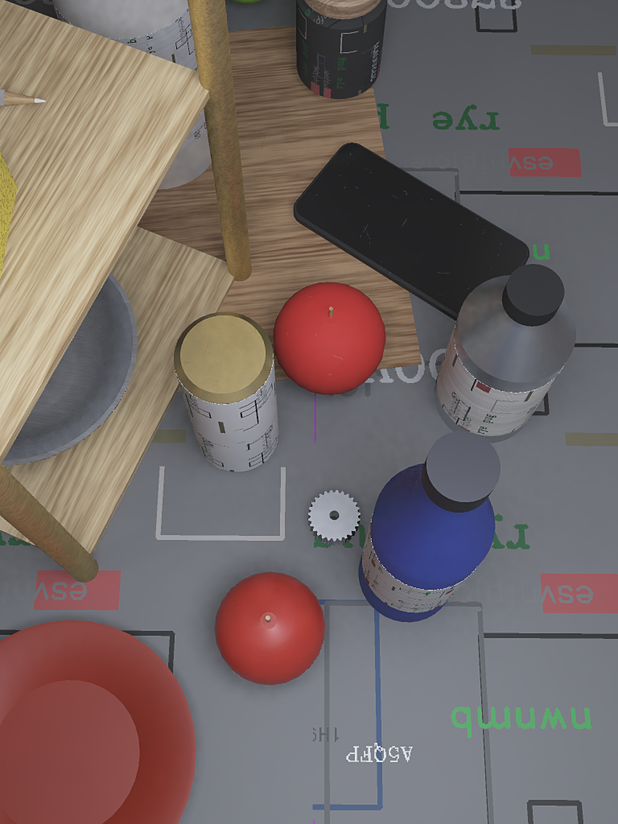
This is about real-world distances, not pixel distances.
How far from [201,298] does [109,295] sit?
0.064 metres

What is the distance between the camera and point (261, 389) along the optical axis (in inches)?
20.43

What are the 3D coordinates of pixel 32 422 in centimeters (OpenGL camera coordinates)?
(-17.9, -0.7, -63.6)

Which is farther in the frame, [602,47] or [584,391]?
[602,47]

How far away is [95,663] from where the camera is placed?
585 millimetres

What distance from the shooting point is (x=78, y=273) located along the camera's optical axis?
45.7 cm

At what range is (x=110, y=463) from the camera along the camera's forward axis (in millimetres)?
631

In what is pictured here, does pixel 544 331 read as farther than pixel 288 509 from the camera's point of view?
No

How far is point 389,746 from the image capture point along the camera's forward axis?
1.901 ft

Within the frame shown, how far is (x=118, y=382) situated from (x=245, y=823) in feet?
0.904

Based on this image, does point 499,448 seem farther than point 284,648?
Yes

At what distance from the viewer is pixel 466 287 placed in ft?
2.208

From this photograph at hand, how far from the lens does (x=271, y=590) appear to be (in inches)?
21.85

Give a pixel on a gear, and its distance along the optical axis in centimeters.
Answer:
(335,508), 61.4 centimeters

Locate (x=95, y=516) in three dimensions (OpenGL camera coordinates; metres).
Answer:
(-0.134, -0.066, -0.619)

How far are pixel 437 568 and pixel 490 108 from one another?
410 mm

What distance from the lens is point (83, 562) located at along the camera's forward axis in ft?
1.886

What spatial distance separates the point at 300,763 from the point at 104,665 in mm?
129
